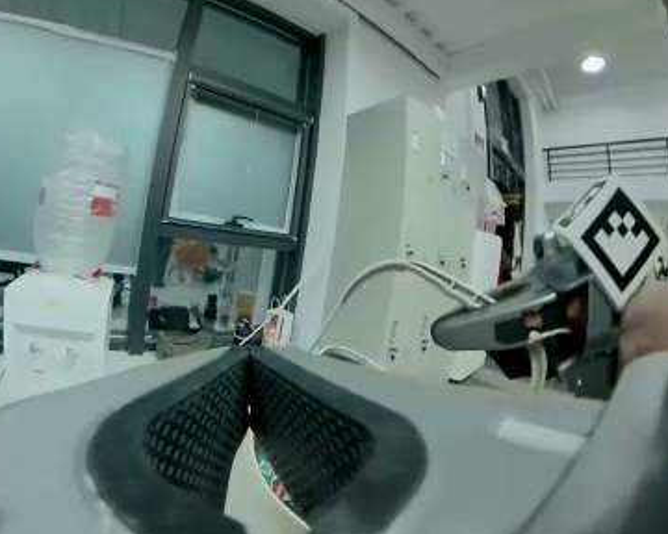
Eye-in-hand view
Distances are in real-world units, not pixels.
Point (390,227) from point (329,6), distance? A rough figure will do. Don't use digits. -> Five feet.
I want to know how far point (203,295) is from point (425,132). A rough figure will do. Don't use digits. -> Five feet.
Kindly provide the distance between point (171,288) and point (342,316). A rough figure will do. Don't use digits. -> Three feet.
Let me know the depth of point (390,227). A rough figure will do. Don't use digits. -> Four feet.
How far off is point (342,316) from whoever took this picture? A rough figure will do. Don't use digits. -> Five feet.
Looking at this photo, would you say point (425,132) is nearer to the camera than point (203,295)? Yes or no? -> Yes.
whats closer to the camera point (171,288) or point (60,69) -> Point (60,69).
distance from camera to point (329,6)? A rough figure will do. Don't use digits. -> Four feet.
